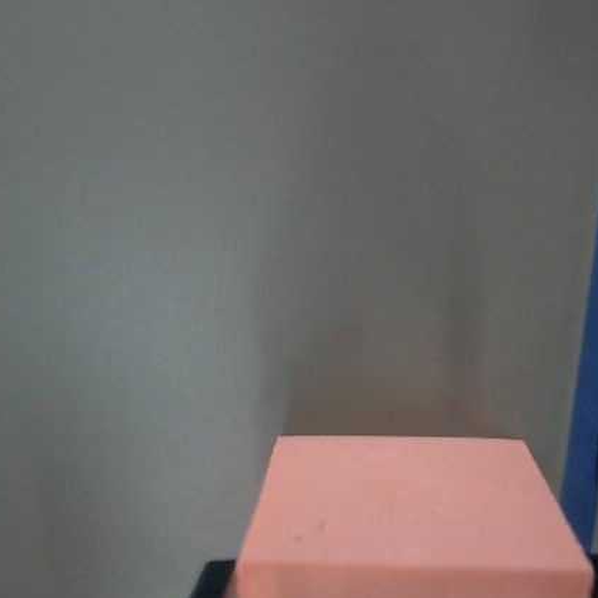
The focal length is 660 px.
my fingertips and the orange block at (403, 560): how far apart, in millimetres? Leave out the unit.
53
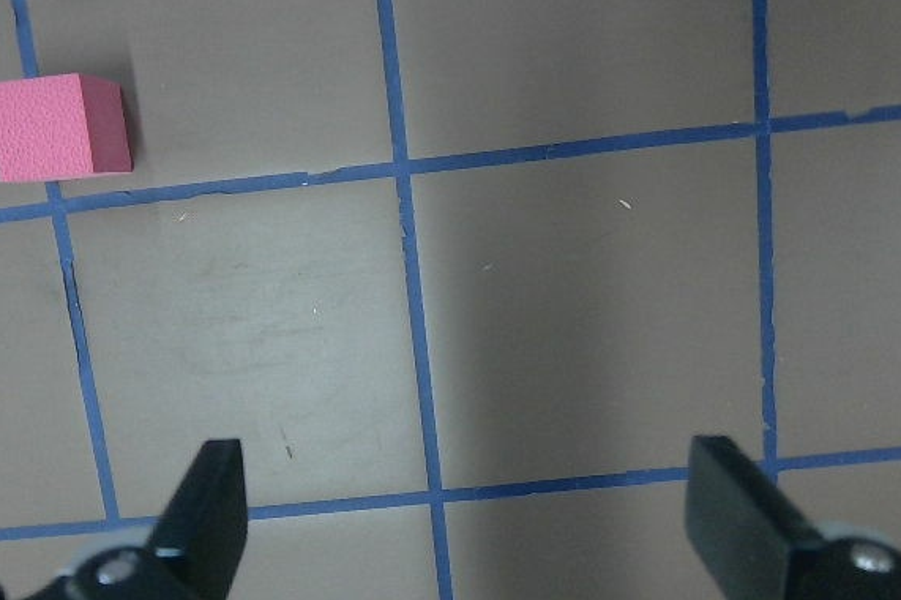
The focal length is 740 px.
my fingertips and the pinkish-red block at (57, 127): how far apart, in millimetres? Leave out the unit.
384
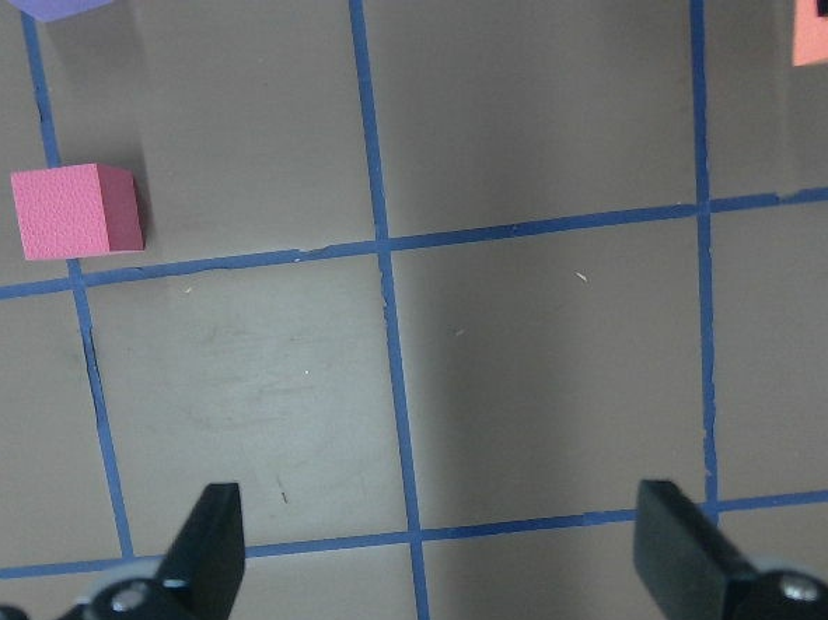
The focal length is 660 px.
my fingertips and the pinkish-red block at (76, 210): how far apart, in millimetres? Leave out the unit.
384
